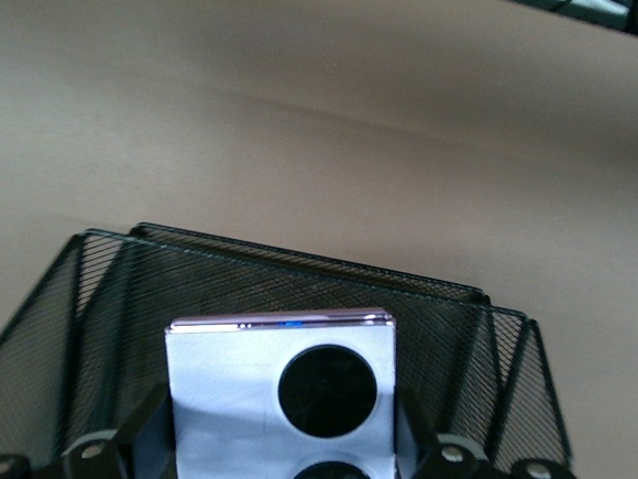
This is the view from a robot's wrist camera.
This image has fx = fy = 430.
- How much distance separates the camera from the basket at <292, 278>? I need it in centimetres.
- 29.0 cm
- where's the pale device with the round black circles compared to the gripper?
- between the gripper's jaws
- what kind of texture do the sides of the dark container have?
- they're a fine mesh with lots of tiny holes.
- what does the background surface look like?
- it's a plain, smooth beige or tan surface.
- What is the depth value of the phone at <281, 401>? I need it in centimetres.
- 13.6 cm
